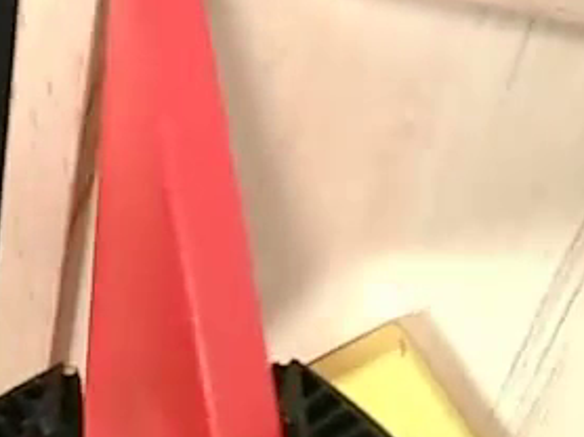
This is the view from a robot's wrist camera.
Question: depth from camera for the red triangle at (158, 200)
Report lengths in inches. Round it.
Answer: roughly 5 inches

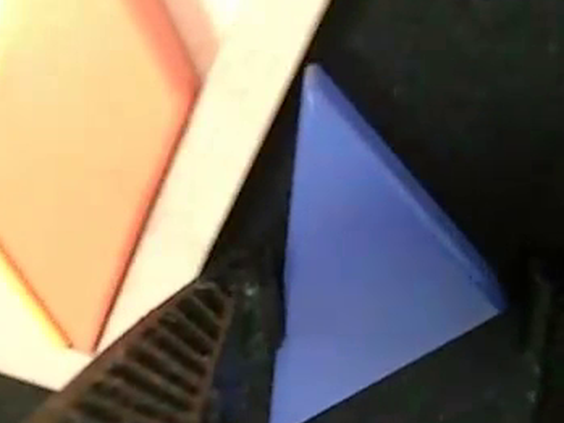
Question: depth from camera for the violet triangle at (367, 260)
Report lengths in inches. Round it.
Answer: roughly 4 inches

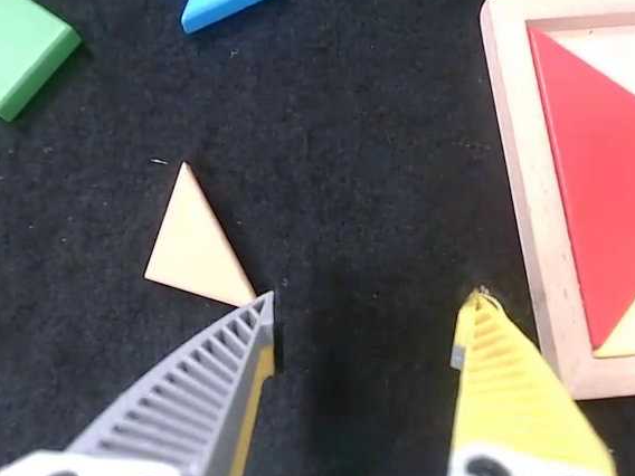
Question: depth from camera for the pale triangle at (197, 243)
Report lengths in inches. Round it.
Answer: roughly 6 inches

